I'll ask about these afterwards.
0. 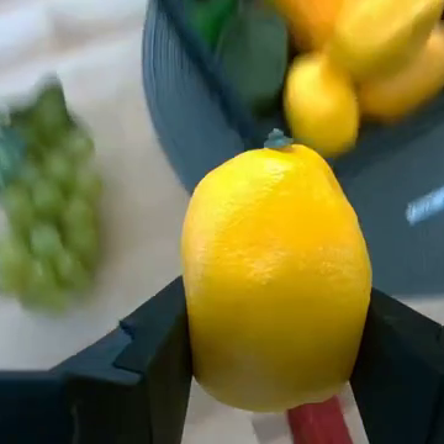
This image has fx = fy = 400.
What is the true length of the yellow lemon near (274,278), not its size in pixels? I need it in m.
0.06
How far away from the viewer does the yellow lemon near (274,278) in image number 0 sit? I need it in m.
0.08
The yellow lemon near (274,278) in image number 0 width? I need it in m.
0.04
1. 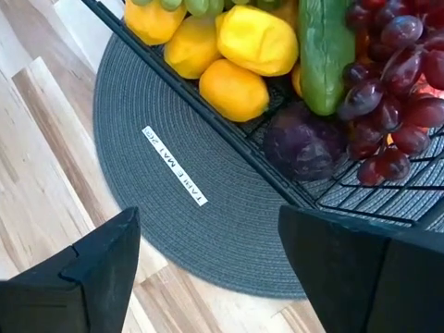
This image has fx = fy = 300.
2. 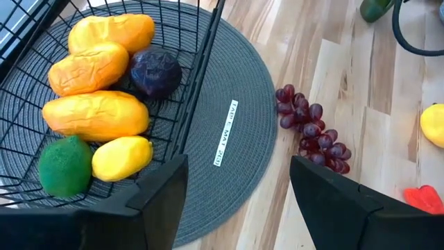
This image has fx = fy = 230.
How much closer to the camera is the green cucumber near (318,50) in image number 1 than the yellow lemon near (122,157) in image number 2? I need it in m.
0.04
